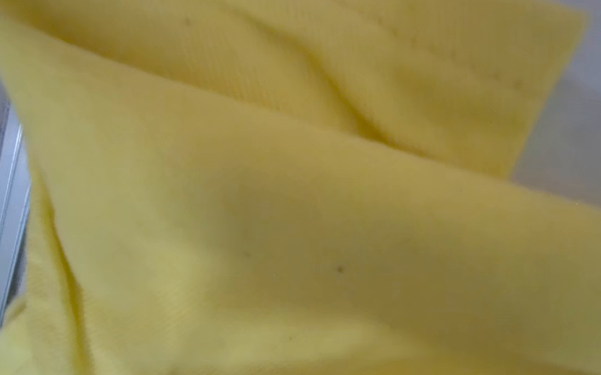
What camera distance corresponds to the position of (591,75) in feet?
0.236

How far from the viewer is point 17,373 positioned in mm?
147

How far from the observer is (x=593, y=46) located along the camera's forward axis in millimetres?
71

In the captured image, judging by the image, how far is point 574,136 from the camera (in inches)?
3.01

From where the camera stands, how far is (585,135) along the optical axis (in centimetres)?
7.5

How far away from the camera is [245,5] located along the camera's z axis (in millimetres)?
83

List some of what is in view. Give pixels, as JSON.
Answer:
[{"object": "trousers", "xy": [330, 228]}]
